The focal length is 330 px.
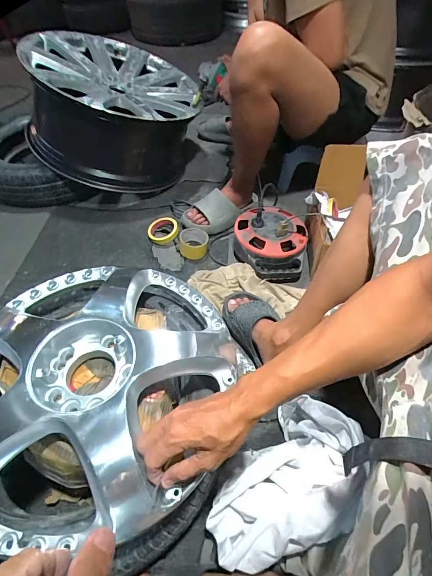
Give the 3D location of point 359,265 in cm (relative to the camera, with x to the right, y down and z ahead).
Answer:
(22.7, -3.6, 52.5)

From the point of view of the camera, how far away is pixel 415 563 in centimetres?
20.7

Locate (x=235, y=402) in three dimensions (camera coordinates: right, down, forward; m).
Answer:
(0.023, 0.131, 0.379)

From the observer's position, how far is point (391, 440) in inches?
11.80

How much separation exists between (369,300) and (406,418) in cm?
11.7

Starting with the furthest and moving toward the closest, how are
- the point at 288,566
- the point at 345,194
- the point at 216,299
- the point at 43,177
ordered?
the point at 43,177 → the point at 345,194 → the point at 216,299 → the point at 288,566

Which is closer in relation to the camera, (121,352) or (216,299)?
(121,352)

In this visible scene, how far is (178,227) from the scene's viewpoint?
1054 mm

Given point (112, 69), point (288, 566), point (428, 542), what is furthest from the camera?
point (112, 69)

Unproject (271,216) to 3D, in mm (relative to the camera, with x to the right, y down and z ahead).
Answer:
(163, -207, 962)

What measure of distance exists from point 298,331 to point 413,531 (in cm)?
39.9

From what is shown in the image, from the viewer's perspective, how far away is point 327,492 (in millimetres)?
456

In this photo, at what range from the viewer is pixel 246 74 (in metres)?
0.66

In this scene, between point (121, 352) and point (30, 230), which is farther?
point (30, 230)

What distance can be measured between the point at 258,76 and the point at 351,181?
418 mm

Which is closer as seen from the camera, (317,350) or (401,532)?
(401,532)

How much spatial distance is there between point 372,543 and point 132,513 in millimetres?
337

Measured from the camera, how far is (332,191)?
94.9 cm

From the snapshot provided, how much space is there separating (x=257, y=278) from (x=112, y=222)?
1.711 ft

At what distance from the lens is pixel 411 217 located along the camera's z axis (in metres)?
0.42

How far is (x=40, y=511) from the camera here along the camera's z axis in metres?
0.57

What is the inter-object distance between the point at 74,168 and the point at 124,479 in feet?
3.03

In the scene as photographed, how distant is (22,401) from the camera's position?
440 millimetres
